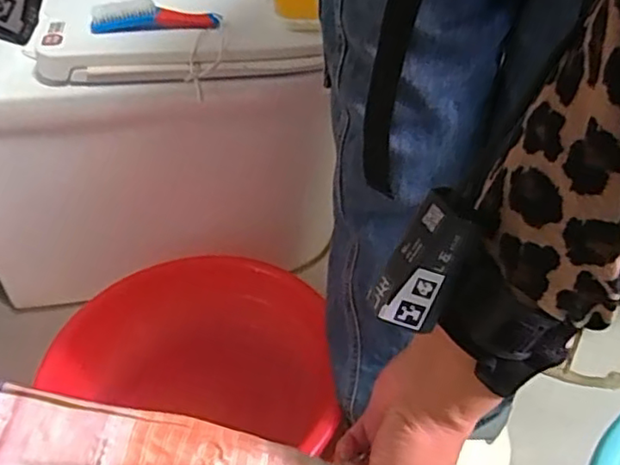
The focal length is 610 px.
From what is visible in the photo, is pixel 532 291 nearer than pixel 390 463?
Yes

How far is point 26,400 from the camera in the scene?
1.180 ft

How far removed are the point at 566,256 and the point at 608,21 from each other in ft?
0.322

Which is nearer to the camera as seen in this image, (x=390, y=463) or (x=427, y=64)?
(x=390, y=463)

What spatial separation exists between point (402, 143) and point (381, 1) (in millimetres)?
112

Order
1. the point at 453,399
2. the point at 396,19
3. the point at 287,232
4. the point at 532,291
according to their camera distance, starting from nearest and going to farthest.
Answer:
the point at 532,291
the point at 453,399
the point at 396,19
the point at 287,232

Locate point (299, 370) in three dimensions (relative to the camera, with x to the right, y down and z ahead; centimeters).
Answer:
(-1.3, 18.6, 83.8)

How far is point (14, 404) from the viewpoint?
1.171ft

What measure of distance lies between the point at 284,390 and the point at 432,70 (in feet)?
1.708

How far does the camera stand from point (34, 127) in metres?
0.755

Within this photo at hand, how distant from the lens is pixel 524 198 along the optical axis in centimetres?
27.5

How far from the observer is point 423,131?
1.611 ft

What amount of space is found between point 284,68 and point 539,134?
1.735 feet

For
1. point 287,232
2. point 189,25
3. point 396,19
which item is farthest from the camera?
point 287,232

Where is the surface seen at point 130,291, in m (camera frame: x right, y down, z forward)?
(-0.245, 0.080, 0.861)

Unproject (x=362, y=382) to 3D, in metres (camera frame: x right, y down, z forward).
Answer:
(0.059, 0.164, 0.679)

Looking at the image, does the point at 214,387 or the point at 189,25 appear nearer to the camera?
the point at 189,25

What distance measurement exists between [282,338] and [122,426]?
1.571ft

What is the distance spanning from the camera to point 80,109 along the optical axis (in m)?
0.764

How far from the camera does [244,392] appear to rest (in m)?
0.857

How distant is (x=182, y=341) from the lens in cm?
87.0

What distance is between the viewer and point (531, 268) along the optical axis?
27.4cm

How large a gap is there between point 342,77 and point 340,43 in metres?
0.029
